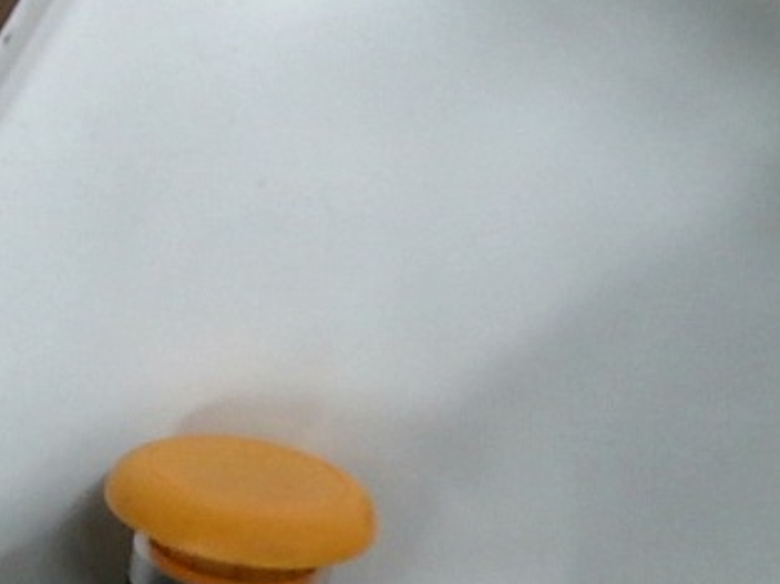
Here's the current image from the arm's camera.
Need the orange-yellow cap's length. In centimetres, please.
3.9

